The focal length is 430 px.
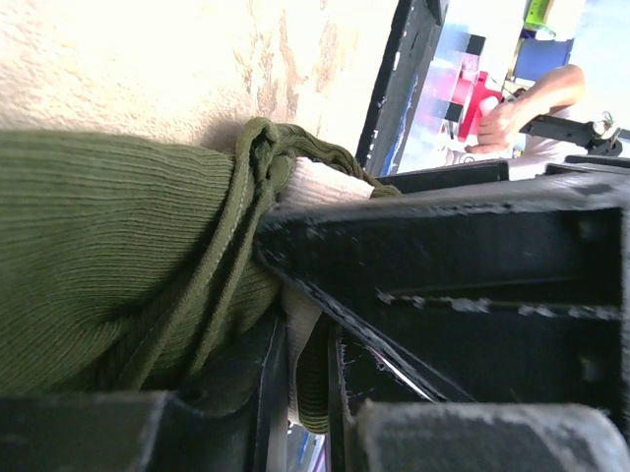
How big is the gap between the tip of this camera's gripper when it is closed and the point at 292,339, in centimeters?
4.4

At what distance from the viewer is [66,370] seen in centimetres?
7.1

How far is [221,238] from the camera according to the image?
0.091 m

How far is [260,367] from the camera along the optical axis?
3.40 inches

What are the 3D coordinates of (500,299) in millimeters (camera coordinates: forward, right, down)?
(87, 39, 13)

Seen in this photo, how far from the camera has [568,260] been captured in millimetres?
81

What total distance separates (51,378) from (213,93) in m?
0.061

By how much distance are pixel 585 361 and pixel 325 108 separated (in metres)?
0.120

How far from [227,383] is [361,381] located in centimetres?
2.5

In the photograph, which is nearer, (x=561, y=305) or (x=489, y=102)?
(x=561, y=305)

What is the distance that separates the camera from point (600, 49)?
2313 millimetres

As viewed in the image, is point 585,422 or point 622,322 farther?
point 622,322

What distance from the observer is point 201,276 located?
0.285 ft

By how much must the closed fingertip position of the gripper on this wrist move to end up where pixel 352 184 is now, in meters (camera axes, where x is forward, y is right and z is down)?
(-0.031, 0.011, -0.039)

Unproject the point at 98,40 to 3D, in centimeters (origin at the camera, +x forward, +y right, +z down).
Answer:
(6.2, -3.1, -2.8)

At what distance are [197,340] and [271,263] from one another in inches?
1.03

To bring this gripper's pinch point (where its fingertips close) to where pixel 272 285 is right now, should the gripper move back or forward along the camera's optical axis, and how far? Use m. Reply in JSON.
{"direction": "back", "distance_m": 0.035}

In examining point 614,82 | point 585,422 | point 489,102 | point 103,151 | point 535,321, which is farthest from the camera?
point 614,82

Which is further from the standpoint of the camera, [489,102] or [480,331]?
[489,102]

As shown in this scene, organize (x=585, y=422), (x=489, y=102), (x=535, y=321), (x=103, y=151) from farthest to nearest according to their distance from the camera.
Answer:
(x=489, y=102)
(x=535, y=321)
(x=103, y=151)
(x=585, y=422)

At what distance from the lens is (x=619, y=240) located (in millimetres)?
74

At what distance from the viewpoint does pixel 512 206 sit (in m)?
0.082

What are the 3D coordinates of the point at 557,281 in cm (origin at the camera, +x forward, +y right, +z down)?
(8.3, 4.9, 0.9)

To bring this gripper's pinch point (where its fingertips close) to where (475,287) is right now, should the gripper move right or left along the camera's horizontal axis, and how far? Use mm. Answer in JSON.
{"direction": "right", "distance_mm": 35}

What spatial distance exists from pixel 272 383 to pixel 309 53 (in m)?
0.100

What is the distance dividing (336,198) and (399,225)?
2.8 centimetres

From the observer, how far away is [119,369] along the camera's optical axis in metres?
0.080
